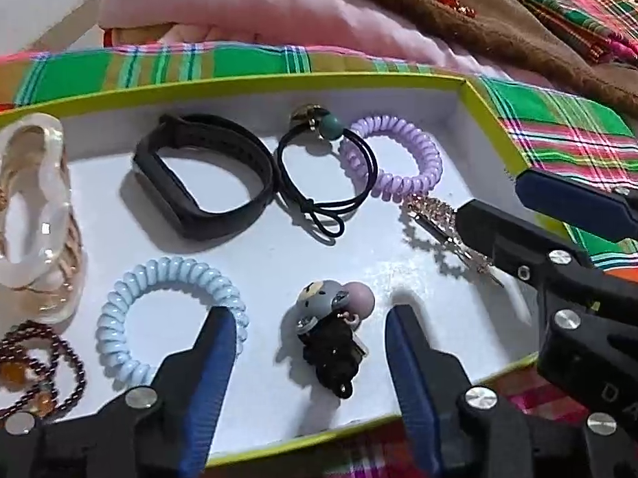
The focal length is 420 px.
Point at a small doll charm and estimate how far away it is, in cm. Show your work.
Pixel: (332, 310)
Edges: (322, 385), (338, 283)
Span in the image = sqrt((338 - 322)^2 + (385 - 283)^2) = 103 px
True span ≈ 3.8 cm
Distance from the camera = focal length * true span / span in the image = 420 * 3.8 / 103 = 15.5 cm
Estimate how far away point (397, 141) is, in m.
0.225
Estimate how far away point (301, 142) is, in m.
0.213
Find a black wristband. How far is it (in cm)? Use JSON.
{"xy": [194, 130], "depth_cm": 19.0}
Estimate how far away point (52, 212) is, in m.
0.126
